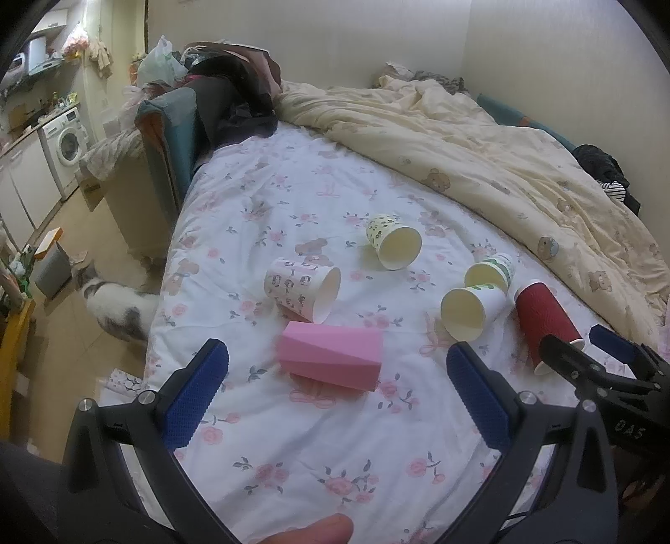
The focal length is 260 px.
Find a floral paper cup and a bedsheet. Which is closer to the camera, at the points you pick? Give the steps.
Floral paper cup: at (396, 242), depth ~ 35.7 cm
Bedsheet: at (282, 452), depth ~ 18.8 cm
Depths: 18.8 < 35.7
Answer: bedsheet
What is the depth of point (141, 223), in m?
0.675
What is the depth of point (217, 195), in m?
0.434
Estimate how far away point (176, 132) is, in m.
0.375
